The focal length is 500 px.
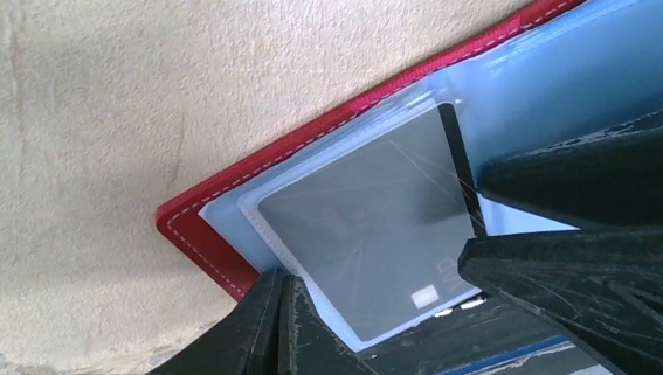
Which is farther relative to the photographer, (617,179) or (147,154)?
(617,179)

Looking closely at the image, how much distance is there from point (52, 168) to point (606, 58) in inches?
5.37

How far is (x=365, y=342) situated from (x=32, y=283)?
112 mm

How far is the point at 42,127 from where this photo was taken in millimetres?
101

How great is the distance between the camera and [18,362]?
0.484 ft

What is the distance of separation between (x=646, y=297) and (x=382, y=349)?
123 mm

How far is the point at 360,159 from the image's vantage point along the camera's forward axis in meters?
0.132

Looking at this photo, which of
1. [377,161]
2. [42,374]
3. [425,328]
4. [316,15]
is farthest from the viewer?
[425,328]

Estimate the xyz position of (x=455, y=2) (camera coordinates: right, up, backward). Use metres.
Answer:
(0.028, 0.041, -0.114)

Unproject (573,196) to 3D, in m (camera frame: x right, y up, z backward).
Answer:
(0.068, -0.003, -0.143)

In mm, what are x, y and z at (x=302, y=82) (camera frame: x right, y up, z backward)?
(-7, 24, -115)

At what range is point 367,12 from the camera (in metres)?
0.108

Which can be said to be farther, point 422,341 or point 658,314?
point 422,341

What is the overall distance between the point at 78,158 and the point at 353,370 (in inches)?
2.95

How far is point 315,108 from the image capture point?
0.121m

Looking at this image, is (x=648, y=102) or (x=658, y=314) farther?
(x=648, y=102)

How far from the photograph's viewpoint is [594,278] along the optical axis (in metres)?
0.116

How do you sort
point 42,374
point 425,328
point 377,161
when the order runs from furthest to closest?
point 425,328, point 42,374, point 377,161

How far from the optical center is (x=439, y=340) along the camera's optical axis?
8.94 inches

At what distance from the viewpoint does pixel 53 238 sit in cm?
12.1

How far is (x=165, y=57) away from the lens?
0.100 m

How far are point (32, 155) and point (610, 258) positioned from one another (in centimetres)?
12.7

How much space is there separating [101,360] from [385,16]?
5.44 inches
